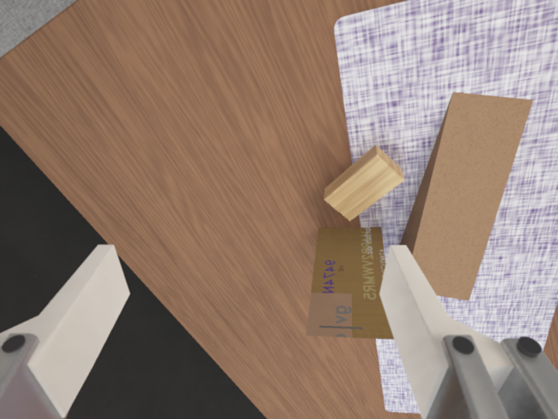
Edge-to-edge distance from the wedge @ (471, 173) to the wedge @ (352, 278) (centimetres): 1.7 cm
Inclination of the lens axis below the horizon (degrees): 54°
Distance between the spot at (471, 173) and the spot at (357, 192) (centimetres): 9.6 cm
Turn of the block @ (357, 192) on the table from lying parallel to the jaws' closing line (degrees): 50°
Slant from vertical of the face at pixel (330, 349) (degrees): 90°
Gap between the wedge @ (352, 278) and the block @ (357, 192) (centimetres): 2.5 cm
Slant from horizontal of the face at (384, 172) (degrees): 0°
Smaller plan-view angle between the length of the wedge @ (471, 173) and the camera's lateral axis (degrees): 87°
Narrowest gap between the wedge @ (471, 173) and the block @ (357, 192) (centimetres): 2.1 cm
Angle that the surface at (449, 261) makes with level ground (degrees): 18°
